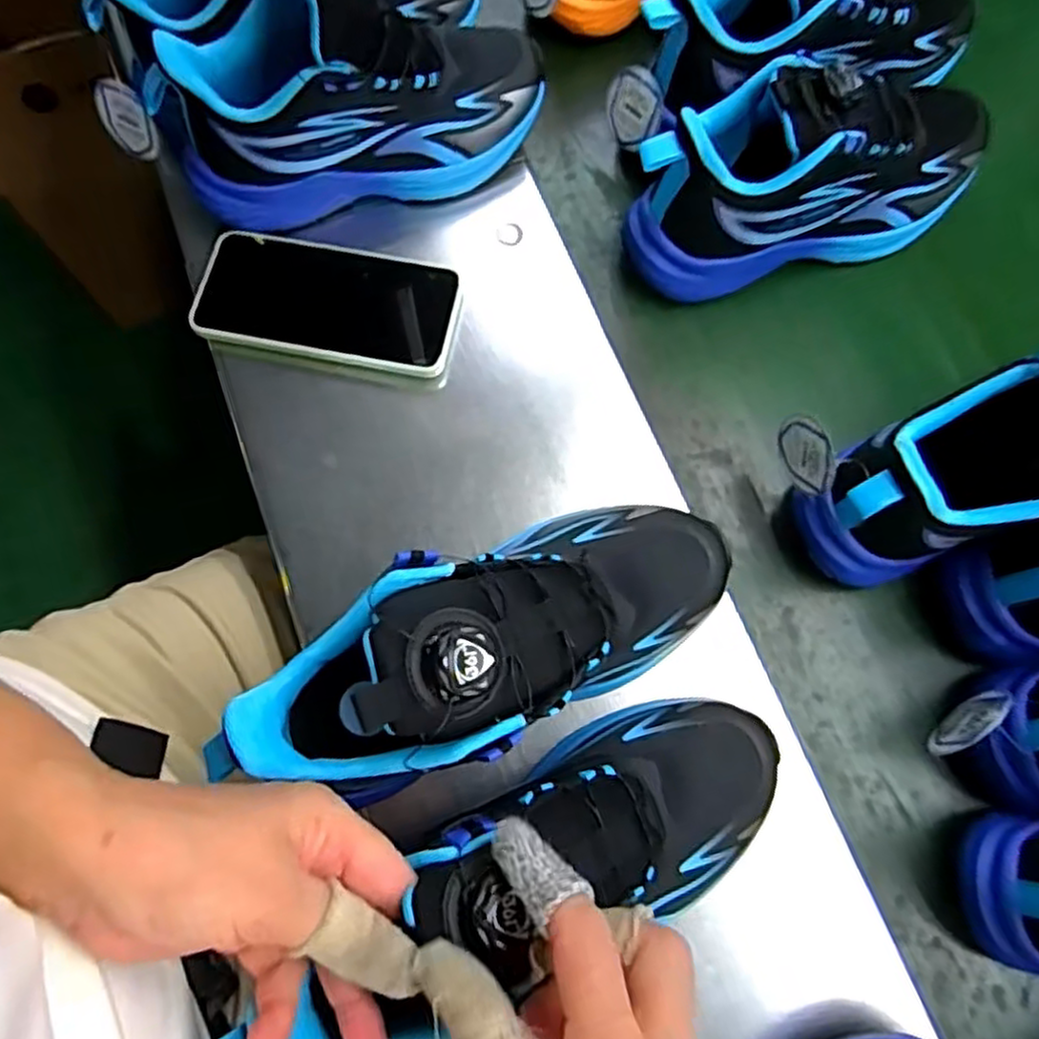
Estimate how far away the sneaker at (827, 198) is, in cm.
46.4
